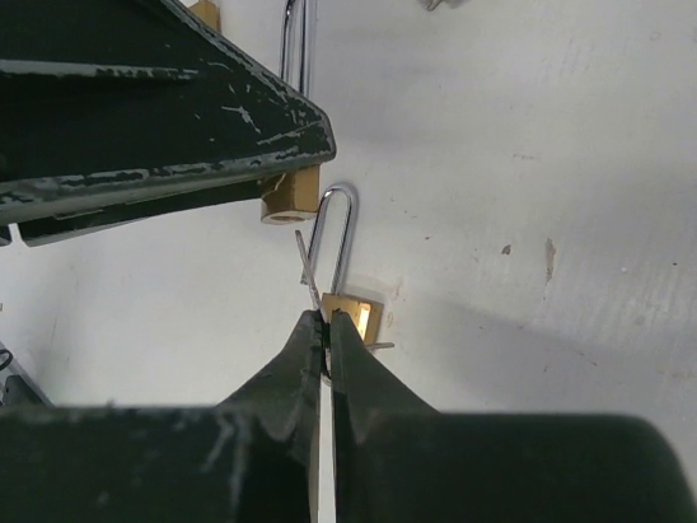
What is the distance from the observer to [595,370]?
0.555ft

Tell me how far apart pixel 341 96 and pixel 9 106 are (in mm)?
180

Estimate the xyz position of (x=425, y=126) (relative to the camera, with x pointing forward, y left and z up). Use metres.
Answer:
(0.219, -0.034, 0.059)

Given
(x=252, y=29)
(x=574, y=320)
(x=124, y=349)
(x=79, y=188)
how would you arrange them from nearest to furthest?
(x=79, y=188) → (x=574, y=320) → (x=252, y=29) → (x=124, y=349)

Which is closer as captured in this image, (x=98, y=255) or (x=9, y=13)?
(x=9, y=13)

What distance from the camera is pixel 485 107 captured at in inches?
8.00

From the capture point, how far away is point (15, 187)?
80 millimetres

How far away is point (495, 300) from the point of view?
0.633 ft

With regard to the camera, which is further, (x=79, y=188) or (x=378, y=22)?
(x=378, y=22)

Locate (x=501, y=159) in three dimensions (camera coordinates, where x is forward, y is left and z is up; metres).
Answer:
(0.197, -0.060, 0.040)

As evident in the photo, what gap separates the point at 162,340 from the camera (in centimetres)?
33.0

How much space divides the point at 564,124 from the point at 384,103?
0.275ft

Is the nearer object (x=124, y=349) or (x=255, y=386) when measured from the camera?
(x=255, y=386)

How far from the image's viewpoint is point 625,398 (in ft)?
0.54

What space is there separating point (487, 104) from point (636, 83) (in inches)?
2.07

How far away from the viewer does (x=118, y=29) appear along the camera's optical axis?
0.10 metres

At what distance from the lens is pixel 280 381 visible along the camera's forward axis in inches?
3.59

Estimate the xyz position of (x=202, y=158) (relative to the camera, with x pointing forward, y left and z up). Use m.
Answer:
(0.107, 0.032, 0.023)

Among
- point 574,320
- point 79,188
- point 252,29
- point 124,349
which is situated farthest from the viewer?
point 124,349

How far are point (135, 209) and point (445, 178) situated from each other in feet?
0.42

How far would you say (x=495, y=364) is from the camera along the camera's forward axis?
0.625 feet

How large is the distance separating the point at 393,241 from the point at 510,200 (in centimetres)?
5.5

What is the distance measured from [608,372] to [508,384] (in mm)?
35
